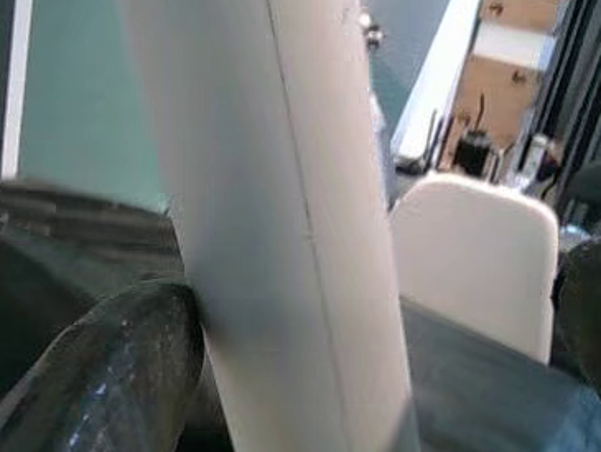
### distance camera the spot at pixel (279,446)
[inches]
About 3.9 inches.

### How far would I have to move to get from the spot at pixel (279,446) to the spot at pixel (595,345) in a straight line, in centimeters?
Somewhere around 4.7 centimeters.

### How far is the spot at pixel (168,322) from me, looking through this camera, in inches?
About 3.4 inches from the camera.

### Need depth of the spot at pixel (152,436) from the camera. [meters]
Around 0.076 meters.

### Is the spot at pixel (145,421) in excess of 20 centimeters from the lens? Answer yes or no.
No.

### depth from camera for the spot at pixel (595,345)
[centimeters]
I'd estimate 9.0 centimeters.

